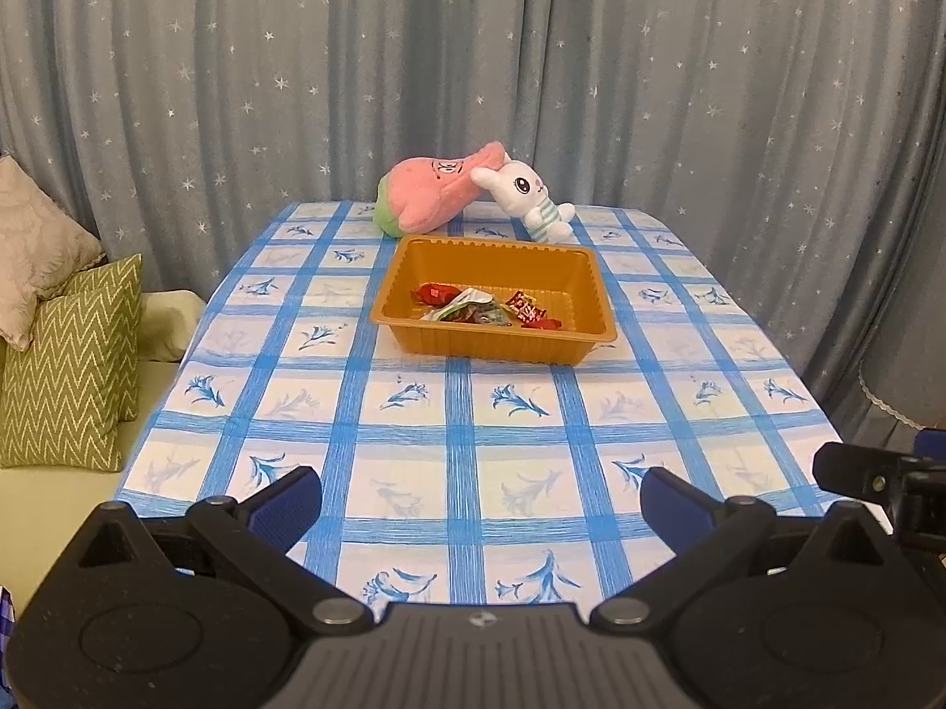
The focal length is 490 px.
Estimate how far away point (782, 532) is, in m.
0.079
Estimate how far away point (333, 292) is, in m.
0.672
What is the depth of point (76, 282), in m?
0.839
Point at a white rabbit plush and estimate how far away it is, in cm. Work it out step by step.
Position in the image: (518, 190)
Endpoints: (498, 170), (568, 237)
Span in pixels = sqrt((568 - 498)^2 + (237 - 170)^2) = 97 px
Physical span: about 15.9 cm
Distance from the camera = focal length * physical span / span in pixels = 490 * 15.9 / 97 = 80.3 cm
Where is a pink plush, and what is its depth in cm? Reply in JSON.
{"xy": [423, 193], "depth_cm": 75.5}
